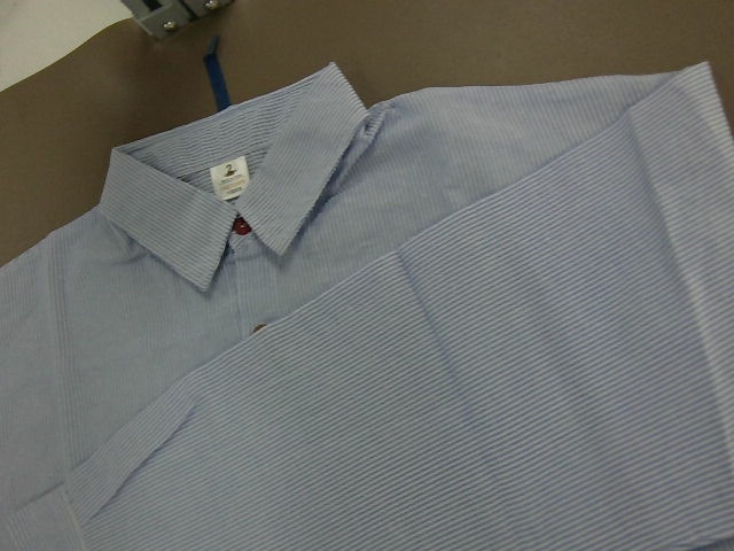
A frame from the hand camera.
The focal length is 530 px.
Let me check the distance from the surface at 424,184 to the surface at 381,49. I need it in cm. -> Approximately 9.4 centimeters.
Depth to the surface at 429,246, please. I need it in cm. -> Approximately 30.1 centimeters.
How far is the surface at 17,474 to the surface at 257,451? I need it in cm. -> Approximately 17.3 centimeters.
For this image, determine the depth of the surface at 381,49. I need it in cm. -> Approximately 33.3 centimeters.
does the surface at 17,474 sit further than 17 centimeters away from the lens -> Yes.
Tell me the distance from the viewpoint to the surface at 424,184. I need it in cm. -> Approximately 31.0 centimeters.
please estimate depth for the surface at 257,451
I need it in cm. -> Approximately 30.4 centimeters.
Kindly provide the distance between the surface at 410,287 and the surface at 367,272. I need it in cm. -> Approximately 2.6 centimeters.
